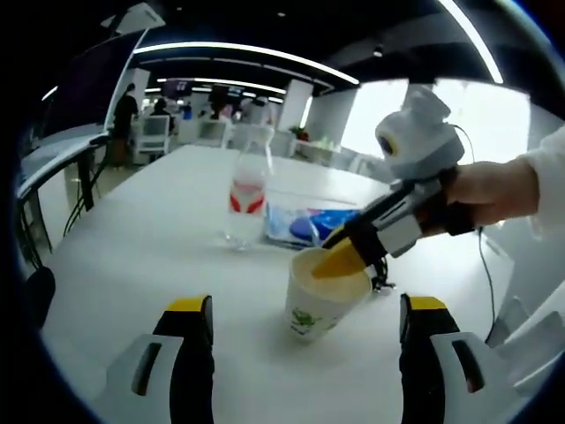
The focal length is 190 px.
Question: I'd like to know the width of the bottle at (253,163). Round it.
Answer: approximately 5 cm

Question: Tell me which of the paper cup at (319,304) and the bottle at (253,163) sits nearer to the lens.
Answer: the paper cup

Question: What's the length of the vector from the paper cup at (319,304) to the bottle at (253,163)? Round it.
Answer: approximately 17 cm

